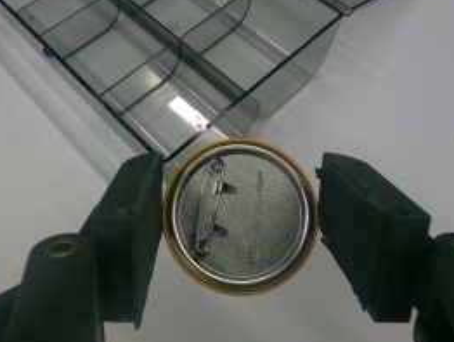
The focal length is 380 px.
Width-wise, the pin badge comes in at 1.5 inches.
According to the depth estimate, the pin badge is 3.8 inches from the camera.
